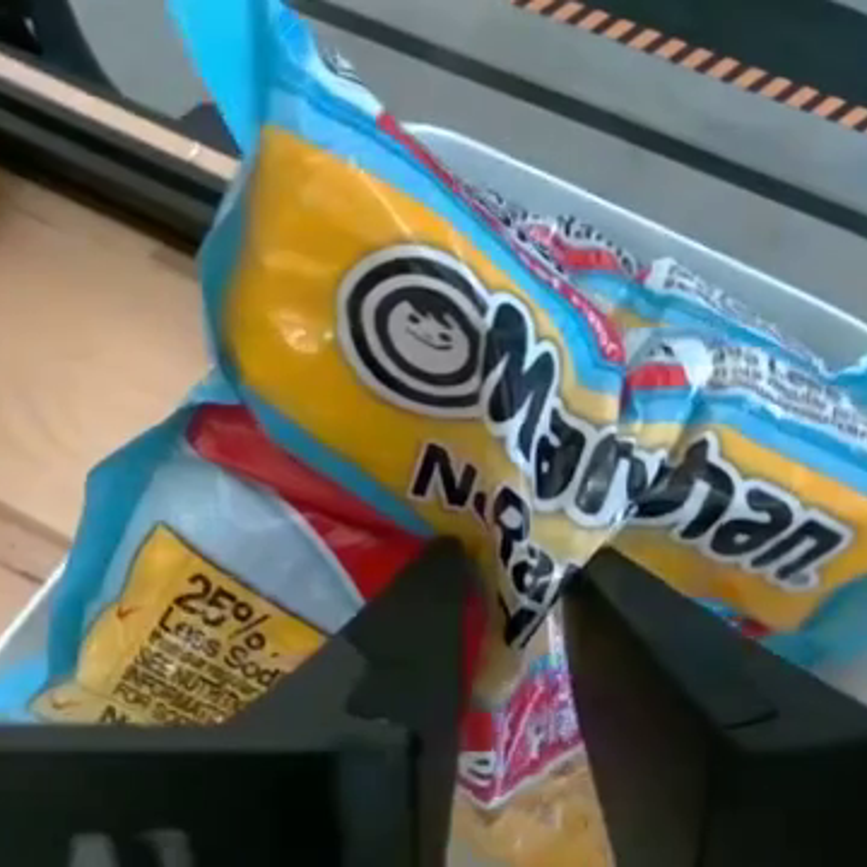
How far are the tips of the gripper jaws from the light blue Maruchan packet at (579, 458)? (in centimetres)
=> Approx. 2.5 centimeters
